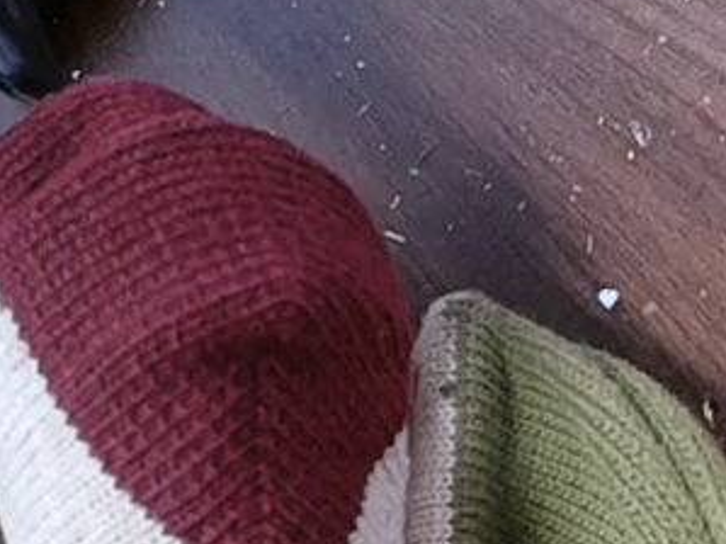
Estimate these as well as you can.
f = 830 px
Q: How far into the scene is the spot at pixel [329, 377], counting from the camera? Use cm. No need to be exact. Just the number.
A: 8
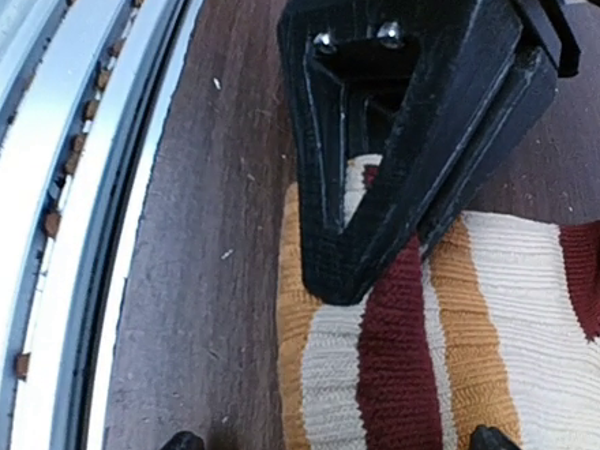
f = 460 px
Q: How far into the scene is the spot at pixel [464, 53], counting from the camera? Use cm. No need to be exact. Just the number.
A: 8
